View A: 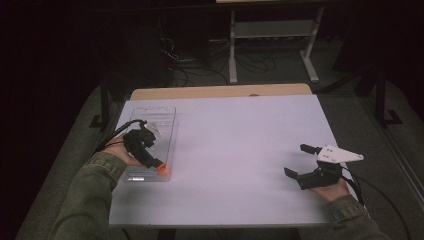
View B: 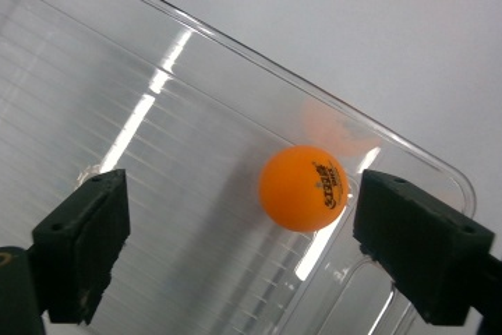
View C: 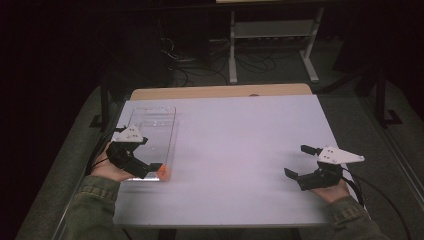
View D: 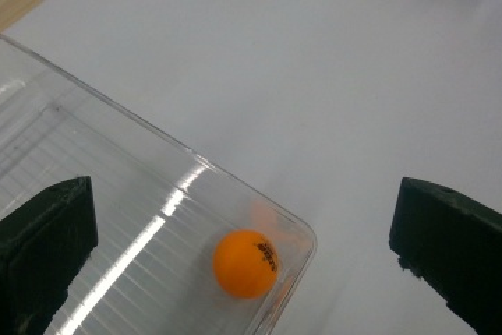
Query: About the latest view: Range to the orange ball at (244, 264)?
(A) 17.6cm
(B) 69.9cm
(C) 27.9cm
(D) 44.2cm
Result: A
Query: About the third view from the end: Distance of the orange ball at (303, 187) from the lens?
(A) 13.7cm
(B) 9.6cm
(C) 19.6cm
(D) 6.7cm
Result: A
